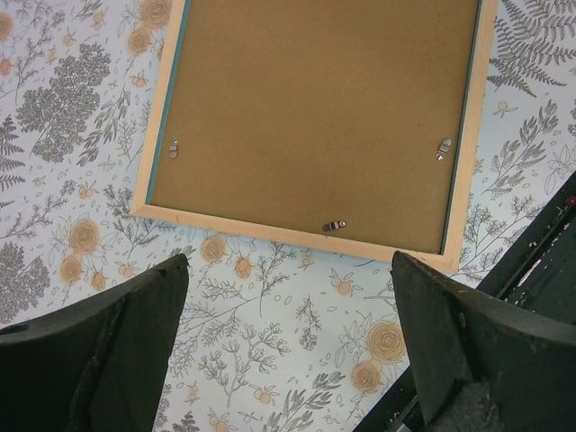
**How far in the gripper's pointing direction does the pale floral-patterned cover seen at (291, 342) lie beyond the fingertips?**
54 mm

